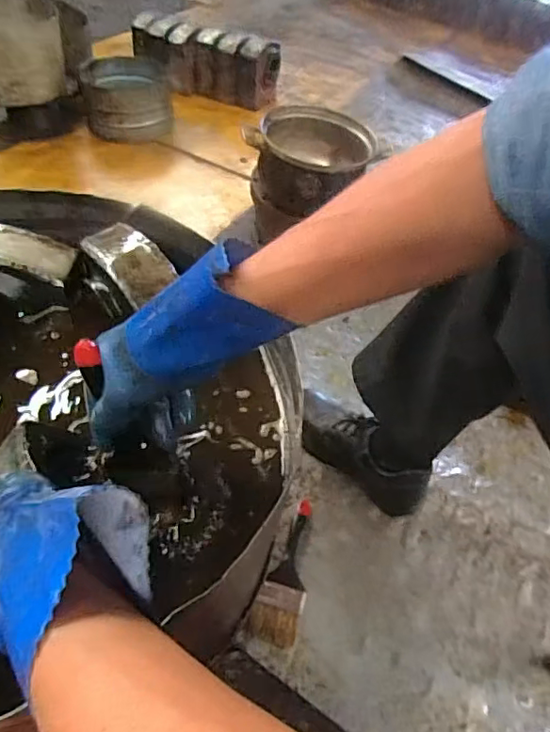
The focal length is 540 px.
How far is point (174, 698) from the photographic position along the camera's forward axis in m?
0.204

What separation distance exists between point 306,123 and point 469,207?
101.3cm

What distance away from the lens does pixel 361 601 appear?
760mm

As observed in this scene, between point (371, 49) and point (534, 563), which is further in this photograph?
point (371, 49)

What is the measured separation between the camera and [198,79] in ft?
6.115

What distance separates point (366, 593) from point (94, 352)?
1.806 feet

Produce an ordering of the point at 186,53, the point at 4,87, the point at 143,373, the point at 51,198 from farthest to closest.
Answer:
the point at 186,53 > the point at 4,87 > the point at 51,198 > the point at 143,373

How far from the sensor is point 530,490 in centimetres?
93.1

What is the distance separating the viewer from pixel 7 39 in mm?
1403

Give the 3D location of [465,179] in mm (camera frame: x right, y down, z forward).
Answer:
(114, -112, 324)

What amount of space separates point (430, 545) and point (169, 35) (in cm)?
186.3

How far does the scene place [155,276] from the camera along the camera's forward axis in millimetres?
592

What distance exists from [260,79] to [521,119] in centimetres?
186.9

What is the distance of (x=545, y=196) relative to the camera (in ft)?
0.988

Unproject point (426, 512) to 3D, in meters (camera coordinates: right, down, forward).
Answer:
(0.244, 0.236, 0.872)

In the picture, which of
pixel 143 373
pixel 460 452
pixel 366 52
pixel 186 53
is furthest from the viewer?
pixel 366 52

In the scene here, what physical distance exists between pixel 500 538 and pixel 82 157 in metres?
1.490

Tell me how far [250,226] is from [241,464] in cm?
89.9

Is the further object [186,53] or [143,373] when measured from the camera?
[186,53]

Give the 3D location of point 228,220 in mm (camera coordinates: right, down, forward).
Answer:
(-124, -387, 1439)

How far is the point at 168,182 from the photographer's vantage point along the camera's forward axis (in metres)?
1.521

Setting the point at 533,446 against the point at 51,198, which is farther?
the point at 533,446

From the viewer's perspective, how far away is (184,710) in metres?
0.198
